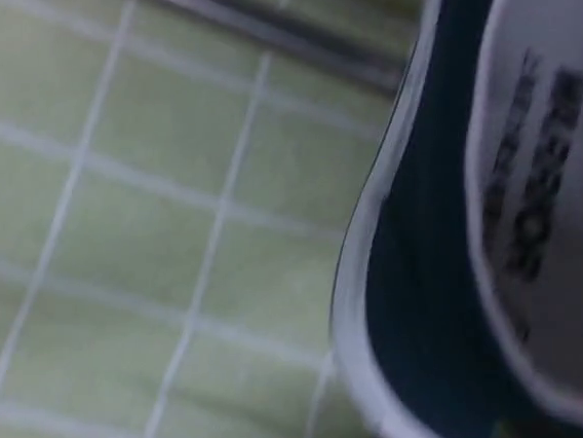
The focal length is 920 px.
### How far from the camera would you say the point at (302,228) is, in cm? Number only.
30.3

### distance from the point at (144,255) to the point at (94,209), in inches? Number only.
0.8

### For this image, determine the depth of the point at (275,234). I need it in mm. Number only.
300

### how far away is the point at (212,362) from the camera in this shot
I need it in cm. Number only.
28.5

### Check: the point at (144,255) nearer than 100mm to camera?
no

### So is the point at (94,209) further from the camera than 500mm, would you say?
no

